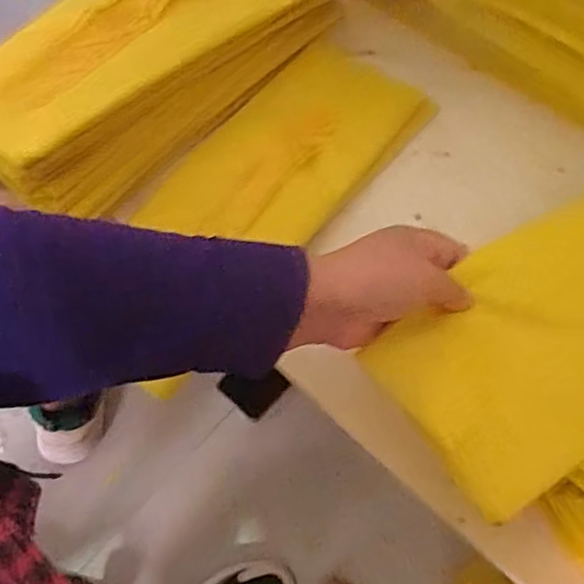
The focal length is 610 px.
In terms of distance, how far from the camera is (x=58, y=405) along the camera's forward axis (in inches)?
30.25

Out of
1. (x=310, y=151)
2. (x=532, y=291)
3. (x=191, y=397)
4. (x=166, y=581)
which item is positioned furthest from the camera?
(x=191, y=397)

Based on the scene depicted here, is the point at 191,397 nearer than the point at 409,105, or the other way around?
the point at 409,105

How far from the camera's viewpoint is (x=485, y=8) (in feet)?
1.82

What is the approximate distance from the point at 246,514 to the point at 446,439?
528mm

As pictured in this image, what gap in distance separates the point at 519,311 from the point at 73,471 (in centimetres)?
65.5

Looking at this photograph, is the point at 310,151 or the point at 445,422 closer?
the point at 445,422

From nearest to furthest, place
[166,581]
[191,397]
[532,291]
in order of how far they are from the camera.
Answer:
1. [532,291]
2. [166,581]
3. [191,397]

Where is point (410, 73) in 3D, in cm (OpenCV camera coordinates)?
(11.9, -22.2, 62.5)

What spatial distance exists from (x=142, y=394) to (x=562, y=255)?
61.9cm

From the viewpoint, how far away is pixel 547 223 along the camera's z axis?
0.44m

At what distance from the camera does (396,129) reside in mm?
571

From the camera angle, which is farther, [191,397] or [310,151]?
[191,397]

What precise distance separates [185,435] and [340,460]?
0.22m

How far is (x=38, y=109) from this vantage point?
0.46 m

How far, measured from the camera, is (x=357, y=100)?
1.882 ft

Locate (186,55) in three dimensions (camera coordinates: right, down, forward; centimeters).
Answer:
(-8.5, -18.9, 48.0)

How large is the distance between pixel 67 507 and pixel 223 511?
8.19 inches

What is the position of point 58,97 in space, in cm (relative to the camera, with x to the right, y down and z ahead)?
(-18.2, -15.2, 46.4)

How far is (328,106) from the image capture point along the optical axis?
56.5cm

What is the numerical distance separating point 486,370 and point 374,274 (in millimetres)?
98

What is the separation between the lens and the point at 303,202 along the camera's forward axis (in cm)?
52.3

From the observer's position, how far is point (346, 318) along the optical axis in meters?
0.36
